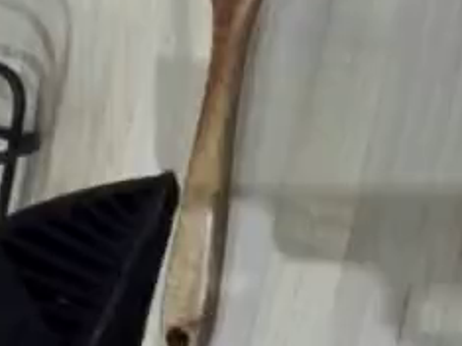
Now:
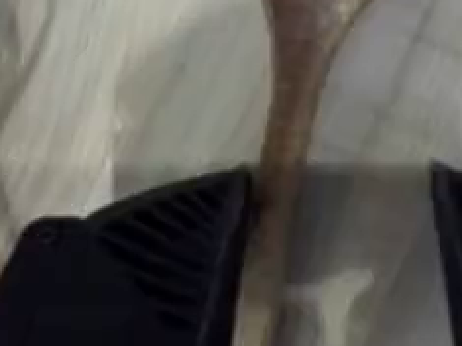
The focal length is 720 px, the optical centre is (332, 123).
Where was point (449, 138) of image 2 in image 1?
[375, 45]
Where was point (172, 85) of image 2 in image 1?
[163, 55]
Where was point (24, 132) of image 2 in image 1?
[71, 115]
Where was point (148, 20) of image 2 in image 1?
[135, 11]
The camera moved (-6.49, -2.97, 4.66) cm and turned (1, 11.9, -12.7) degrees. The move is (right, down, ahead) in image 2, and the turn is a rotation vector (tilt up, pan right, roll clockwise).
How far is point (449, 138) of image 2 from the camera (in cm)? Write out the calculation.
Same point in image 1: (375, 45)
Lens distortion: small
With the camera's turn undone = (375, 45) rotated by (-1, -11.9, 12.7) degrees = (241, 52)
Parallax in x = 241 - 449 = -208 px
Pixels from centre = 241 - 332 = -91 px
Depth = (focal length * move right - pixels from centre * move ahead) / parallax = (720 * (-6.49) - (-91) * 4.66) / (-208) = (-4672.8 - (-424.06)) / (-208) = -4248.74 / (-208) = 20.4 cm
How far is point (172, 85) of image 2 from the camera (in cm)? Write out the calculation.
Same point in image 1: (163, 55)
Lens distortion: small
With the camera's turn undone = (163, 55) rotated by (-1, -11.9, 12.7) degrees = (16, 8)
Parallax in x = 16 - 172 = -156 px
Pixels from centre = 16 - 332 = -316 px
Depth = (focal length * move right - pixels from centre * move ahead) / parallax = (720 * (-6.49) - (-316) * 4.66) / (-156) = (-4672.8 - (-1472.56)) / (-156) = -3200.24 / (-156) = 20.5 cm
